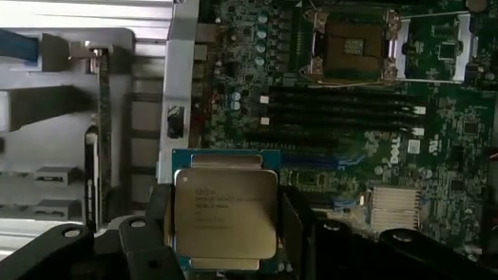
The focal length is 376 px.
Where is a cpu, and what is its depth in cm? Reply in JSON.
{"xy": [225, 213], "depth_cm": 14.4}
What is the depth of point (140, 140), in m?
0.398
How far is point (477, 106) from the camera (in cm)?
36.6
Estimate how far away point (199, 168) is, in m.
0.146
